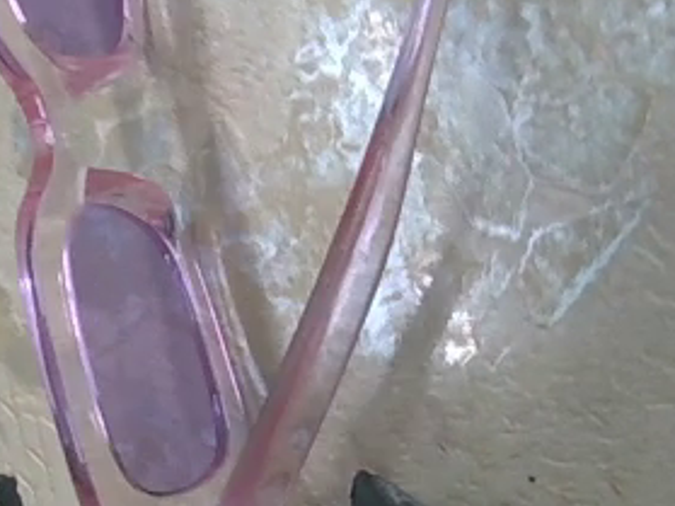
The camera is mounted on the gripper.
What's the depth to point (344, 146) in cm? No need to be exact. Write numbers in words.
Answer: seventeen centimetres
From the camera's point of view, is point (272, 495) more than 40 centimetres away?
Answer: no
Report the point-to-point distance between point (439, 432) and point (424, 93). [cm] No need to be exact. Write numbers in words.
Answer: six centimetres
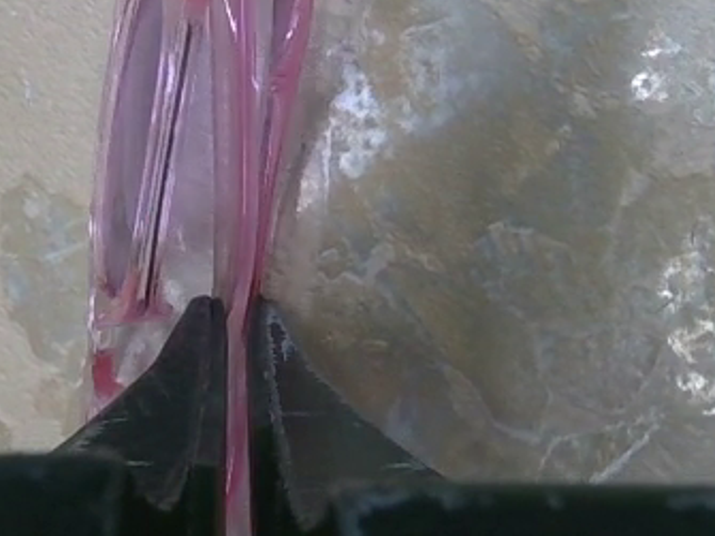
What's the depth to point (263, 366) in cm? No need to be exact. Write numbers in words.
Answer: eleven centimetres
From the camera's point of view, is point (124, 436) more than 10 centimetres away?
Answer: no
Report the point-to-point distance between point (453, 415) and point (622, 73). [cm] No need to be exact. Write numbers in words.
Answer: six centimetres
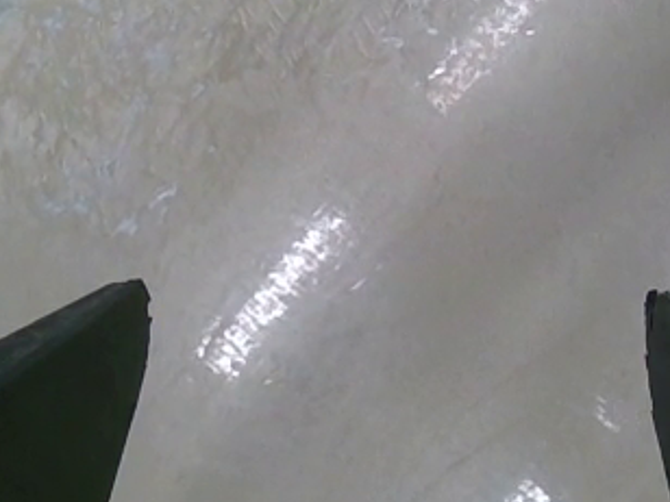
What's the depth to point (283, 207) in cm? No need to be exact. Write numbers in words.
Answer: thirty centimetres
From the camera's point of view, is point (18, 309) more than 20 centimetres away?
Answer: yes
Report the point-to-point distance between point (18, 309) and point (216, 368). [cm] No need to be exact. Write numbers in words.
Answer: seven centimetres
